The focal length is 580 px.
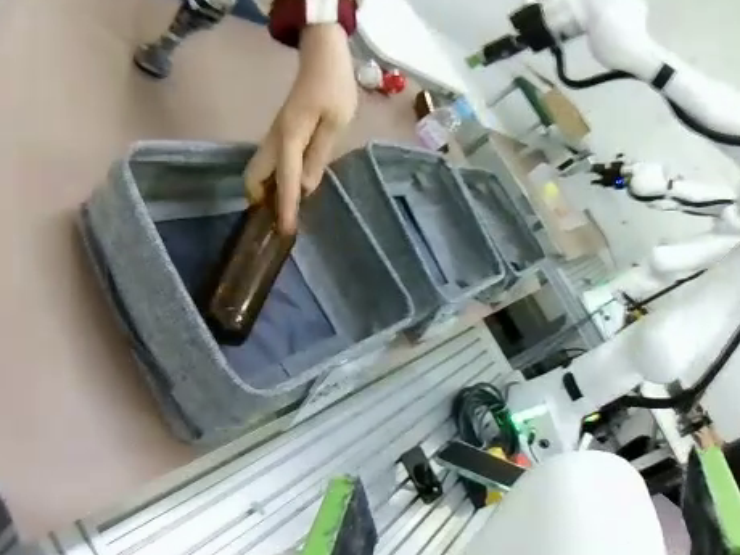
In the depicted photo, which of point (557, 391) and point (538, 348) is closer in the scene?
point (557, 391)

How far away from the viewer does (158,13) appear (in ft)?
2.264

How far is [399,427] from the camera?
86.6 cm

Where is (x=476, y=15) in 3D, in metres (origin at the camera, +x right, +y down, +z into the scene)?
(0.602, -1.564, 3.188)

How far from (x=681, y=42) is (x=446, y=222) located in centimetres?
298.0

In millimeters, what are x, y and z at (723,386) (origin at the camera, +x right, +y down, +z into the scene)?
(2336, 701, 3328)

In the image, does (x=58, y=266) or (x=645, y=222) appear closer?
(x=58, y=266)

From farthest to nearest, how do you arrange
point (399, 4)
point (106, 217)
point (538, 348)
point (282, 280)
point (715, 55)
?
point (715, 55), point (538, 348), point (399, 4), point (282, 280), point (106, 217)

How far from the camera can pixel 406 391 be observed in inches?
36.59

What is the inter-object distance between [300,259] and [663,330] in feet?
2.183

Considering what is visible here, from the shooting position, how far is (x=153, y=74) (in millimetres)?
623

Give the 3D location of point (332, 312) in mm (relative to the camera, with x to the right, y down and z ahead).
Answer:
(-42, 38, 638)

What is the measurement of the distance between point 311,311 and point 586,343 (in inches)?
68.79

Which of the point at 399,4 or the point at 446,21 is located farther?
the point at 446,21

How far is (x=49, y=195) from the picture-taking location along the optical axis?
1.452 feet

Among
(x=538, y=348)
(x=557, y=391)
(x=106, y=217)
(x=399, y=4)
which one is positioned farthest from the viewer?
(x=538, y=348)

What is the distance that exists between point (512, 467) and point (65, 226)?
0.654 meters

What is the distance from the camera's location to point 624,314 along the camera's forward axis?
2115 millimetres

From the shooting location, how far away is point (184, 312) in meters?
0.382

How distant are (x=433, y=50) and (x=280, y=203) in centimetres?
143.7

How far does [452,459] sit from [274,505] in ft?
0.913

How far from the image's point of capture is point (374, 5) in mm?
1549

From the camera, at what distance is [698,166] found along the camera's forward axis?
3.123 meters
